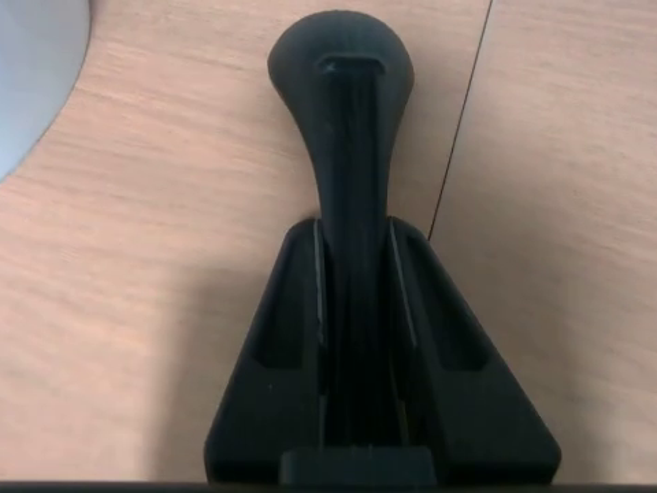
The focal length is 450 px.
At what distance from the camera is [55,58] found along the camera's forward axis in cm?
14.9

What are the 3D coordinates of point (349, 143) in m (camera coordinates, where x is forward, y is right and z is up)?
(0.114, 0.005, 0.026)

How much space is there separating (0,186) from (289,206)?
96mm

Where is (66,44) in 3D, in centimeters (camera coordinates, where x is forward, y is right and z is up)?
(15.2, -9.2, 7.1)

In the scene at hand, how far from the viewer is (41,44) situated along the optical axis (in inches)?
5.70

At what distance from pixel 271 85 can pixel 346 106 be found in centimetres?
4.2

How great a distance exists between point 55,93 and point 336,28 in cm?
9.8

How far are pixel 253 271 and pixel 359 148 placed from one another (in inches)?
1.81

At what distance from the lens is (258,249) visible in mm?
130

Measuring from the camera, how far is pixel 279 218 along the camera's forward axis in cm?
13.3

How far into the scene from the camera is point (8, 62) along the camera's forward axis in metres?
0.137

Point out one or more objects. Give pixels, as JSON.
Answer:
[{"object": "handle", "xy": [342, 95]}]

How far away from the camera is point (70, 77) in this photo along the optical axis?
6.04 inches

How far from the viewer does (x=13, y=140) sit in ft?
0.470

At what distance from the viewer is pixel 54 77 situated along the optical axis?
14.9 cm
